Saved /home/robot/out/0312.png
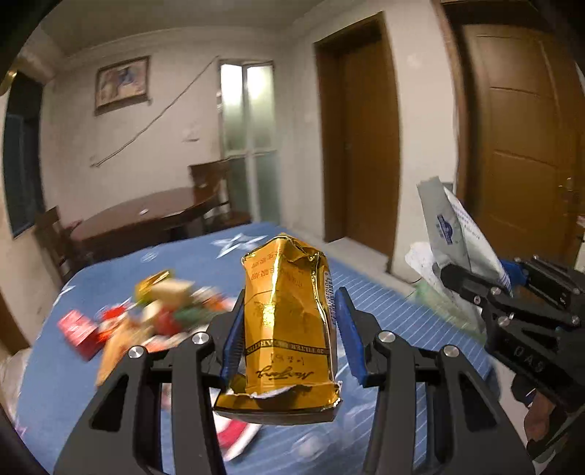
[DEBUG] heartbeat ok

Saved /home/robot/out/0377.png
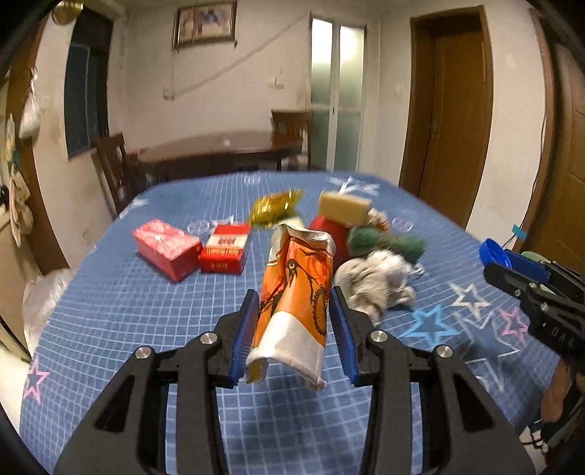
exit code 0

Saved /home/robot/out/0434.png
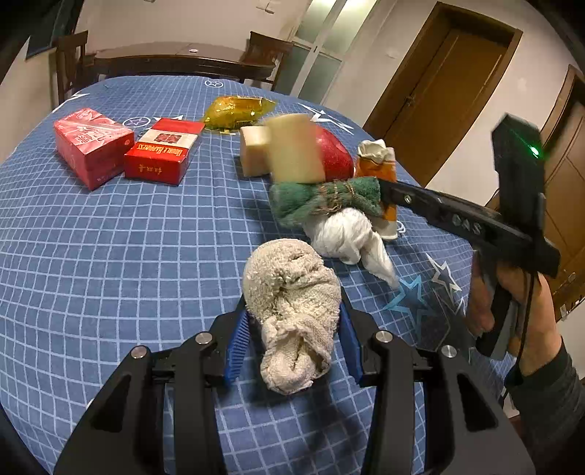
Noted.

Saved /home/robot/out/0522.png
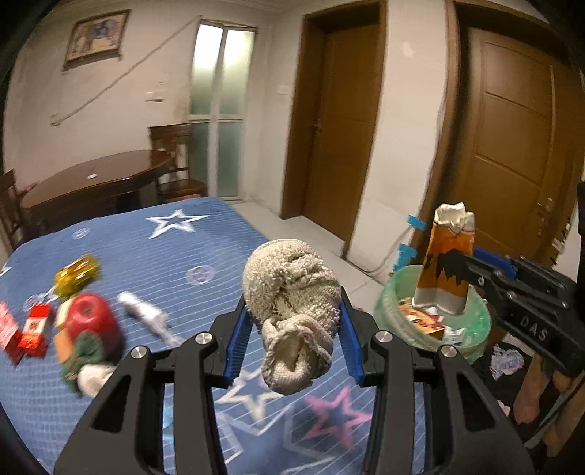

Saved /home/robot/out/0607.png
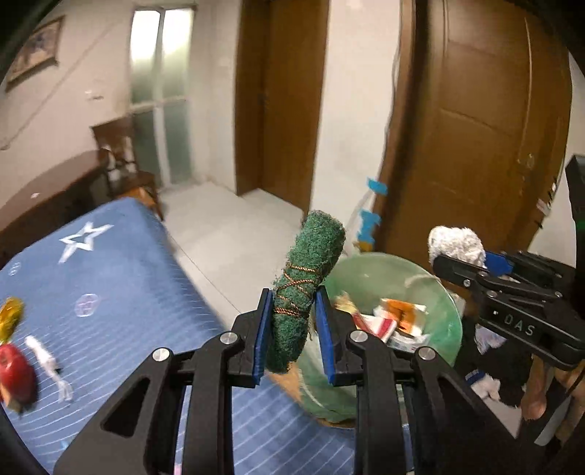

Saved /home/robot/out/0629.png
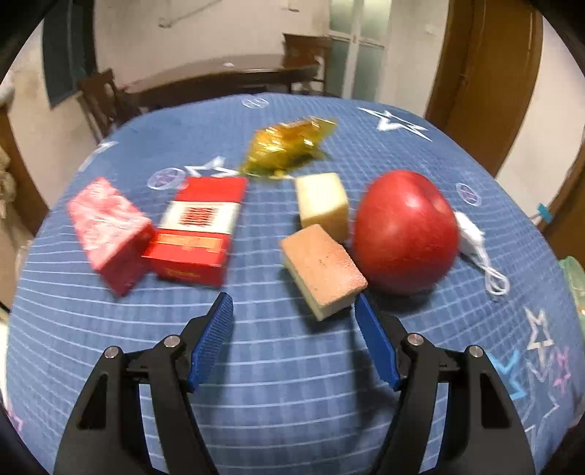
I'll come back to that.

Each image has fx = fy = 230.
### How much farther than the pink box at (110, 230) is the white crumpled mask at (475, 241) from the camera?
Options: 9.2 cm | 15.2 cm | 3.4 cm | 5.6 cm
3.4 cm

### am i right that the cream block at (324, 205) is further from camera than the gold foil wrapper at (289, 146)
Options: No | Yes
No

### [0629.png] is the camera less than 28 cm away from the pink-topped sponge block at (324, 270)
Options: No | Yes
Yes

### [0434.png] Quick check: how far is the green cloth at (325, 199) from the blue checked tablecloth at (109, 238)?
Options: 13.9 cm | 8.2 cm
13.9 cm

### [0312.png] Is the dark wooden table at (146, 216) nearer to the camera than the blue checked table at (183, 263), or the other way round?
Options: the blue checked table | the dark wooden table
the blue checked table

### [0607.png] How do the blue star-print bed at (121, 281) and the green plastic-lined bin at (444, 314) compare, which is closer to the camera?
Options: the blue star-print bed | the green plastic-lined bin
the blue star-print bed

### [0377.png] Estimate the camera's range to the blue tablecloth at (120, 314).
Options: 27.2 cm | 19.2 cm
19.2 cm

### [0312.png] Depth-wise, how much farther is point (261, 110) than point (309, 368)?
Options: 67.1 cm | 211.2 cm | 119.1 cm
211.2 cm

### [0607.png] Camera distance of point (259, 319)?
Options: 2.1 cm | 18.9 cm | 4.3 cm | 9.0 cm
9.0 cm

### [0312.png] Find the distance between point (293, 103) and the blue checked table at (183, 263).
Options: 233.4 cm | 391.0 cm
233.4 cm

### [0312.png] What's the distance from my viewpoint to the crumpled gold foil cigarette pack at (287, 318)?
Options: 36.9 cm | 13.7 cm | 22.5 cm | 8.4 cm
8.4 cm

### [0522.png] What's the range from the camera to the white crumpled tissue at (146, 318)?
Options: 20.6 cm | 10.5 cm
20.6 cm

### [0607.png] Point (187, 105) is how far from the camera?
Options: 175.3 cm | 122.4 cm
175.3 cm

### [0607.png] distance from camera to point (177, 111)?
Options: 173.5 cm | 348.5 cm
173.5 cm

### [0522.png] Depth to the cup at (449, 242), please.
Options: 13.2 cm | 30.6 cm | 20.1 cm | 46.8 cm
13.2 cm

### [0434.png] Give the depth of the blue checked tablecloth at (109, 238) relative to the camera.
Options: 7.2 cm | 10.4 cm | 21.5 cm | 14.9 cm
10.4 cm

